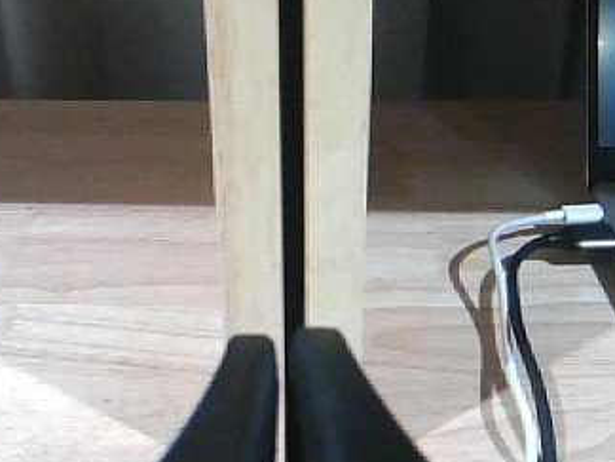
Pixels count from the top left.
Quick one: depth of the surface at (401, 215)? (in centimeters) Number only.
45.2
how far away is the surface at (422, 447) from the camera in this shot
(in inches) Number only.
13.0
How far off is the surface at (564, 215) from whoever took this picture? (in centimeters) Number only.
42.6
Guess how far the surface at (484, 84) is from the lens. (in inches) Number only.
24.9
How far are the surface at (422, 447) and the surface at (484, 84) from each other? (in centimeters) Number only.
35.7
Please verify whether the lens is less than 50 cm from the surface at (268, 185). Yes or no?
yes
